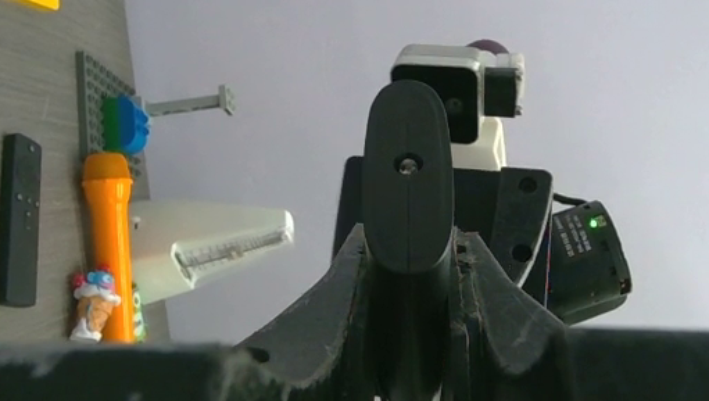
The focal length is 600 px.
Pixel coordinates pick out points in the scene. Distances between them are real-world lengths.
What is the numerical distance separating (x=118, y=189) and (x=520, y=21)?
60.9 cm

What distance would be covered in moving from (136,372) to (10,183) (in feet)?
1.93

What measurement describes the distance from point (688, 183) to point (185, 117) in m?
0.77

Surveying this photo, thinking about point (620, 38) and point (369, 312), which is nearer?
point (369, 312)

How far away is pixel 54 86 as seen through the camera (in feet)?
2.17

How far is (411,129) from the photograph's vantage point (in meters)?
0.10

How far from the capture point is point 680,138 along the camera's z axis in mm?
874

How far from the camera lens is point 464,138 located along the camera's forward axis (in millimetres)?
277

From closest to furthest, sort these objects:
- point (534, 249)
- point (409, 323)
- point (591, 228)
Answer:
point (409, 323), point (534, 249), point (591, 228)

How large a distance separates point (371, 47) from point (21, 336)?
0.58 m

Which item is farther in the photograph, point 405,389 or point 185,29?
point 185,29

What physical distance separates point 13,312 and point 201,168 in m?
0.40

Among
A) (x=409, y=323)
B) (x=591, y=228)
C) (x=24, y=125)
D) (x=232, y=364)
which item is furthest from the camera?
(x=24, y=125)

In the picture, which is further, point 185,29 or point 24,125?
point 185,29

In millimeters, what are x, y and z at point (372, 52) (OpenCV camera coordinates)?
(29, -226, 902)

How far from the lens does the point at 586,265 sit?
0.31m

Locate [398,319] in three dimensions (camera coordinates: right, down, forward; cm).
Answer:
(0.7, 1.8, 9.4)

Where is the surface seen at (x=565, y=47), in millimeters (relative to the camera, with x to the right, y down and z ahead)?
(327, -237, 885)

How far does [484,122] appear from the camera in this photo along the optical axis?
0.28 meters

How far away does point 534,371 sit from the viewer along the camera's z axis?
4.2 centimetres

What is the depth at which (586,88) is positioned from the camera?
0.88 metres

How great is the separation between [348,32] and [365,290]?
848 millimetres

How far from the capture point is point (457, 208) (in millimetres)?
259
